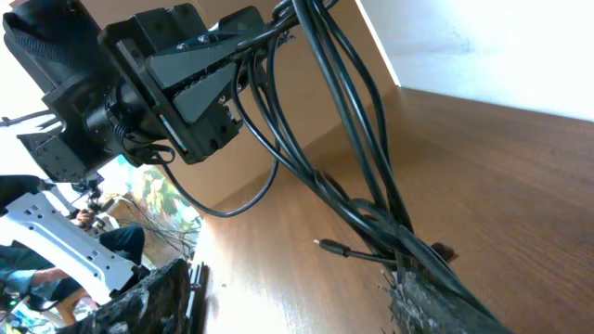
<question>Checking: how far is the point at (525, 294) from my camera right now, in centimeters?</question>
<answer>Approx. 31.7cm.</answer>
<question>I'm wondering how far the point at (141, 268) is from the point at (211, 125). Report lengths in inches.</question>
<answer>Approx. 15.9in.</answer>
